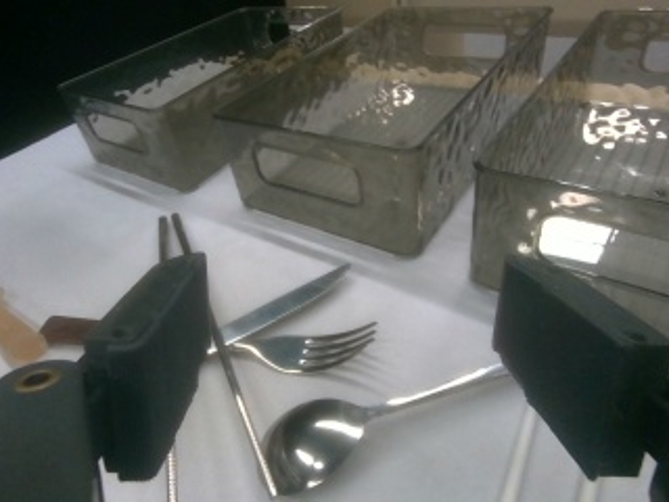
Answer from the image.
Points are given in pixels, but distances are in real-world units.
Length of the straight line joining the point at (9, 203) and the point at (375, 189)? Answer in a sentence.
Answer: That's roughly 35.5 cm.
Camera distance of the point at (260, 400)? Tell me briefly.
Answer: Somewhere near 22.3 cm.
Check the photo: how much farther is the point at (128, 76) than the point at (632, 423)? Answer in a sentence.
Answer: The point at (128, 76) is farther by 39.2 cm.
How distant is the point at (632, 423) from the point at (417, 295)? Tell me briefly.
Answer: ~20.1 cm
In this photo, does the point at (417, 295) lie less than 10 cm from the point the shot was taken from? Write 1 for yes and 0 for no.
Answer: 0
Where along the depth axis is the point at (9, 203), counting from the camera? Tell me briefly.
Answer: Roughly 40.5 cm.
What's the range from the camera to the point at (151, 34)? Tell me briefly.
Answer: Depth: 59.2 cm.
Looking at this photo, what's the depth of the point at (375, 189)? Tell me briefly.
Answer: Roughly 26.1 cm from the viewpoint.
